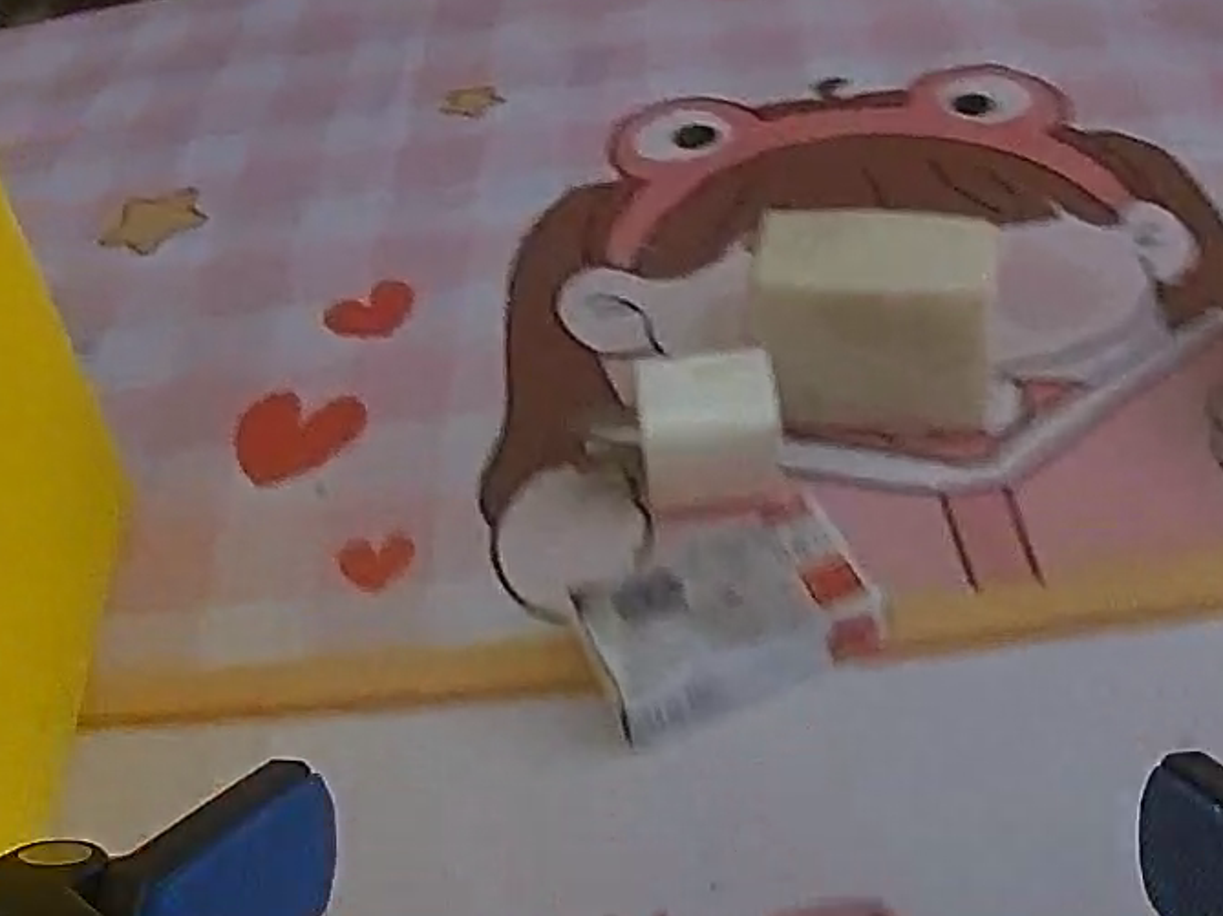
<question>To put the beige block at (878, 333) dead centre, is aiming the camera a bit more to the left the correct fix?</question>
<answer>no</answer>
<question>Facing the same way as the lens, would the beige block at (878, 333) be off to your right or left?</question>
<answer>right</answer>
